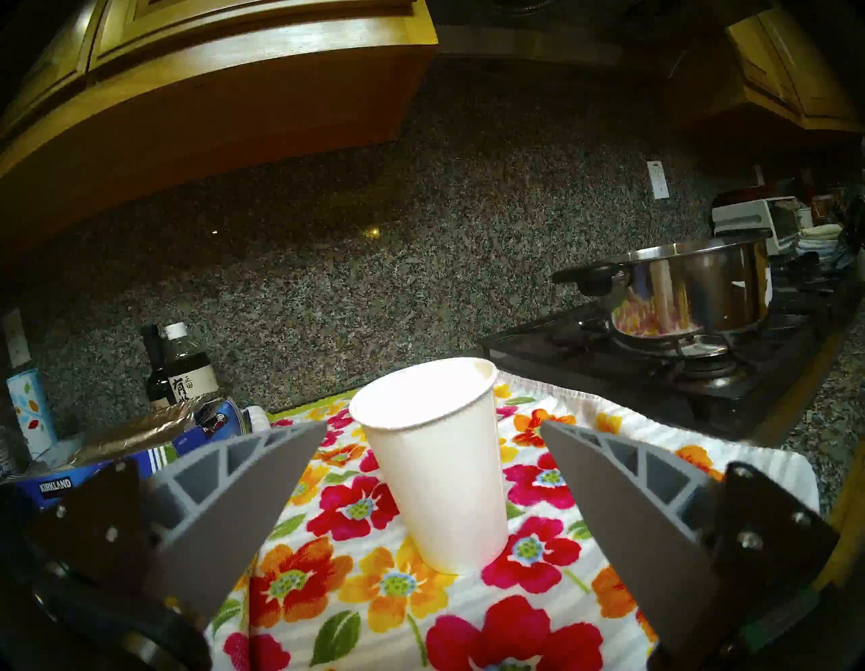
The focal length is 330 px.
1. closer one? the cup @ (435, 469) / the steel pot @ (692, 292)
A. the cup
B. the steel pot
A. the cup
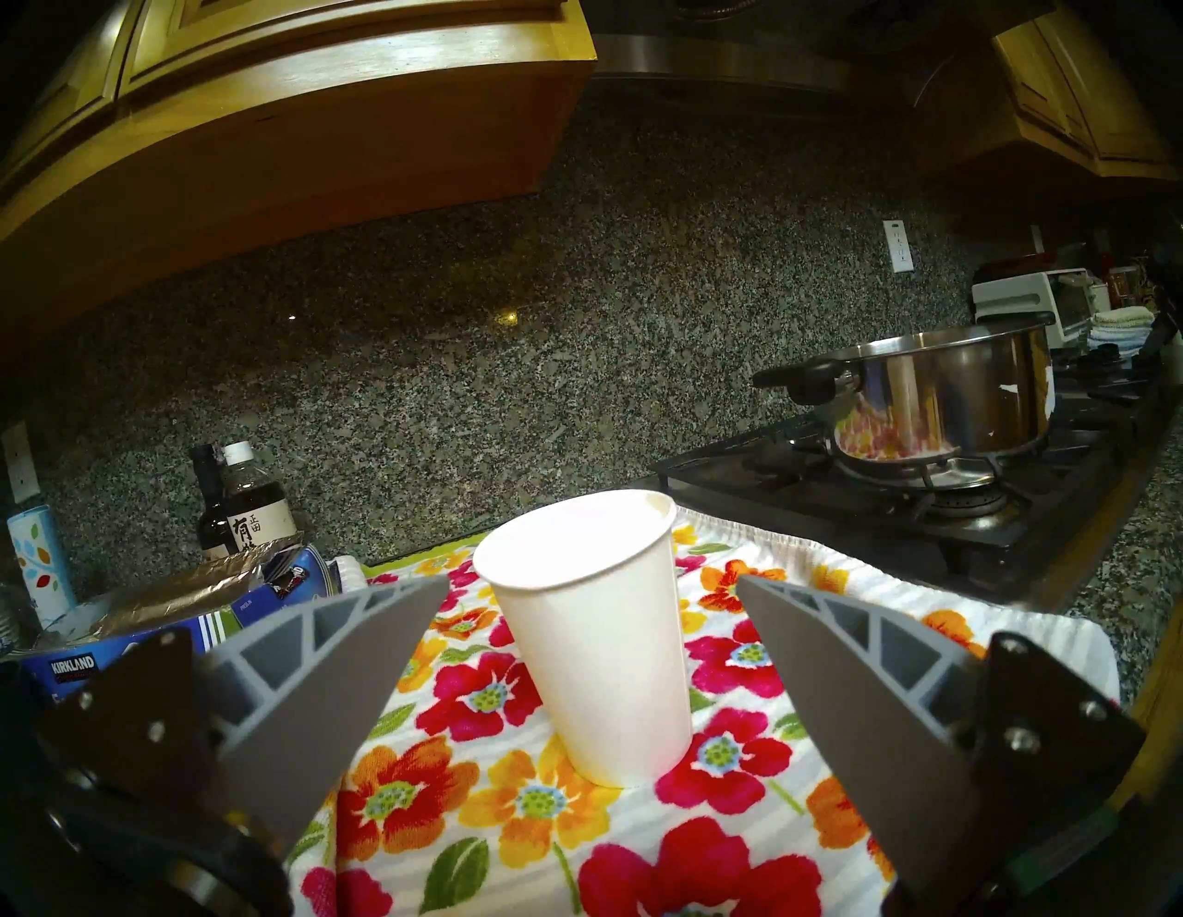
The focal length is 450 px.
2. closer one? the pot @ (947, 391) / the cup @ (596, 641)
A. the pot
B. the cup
B. the cup
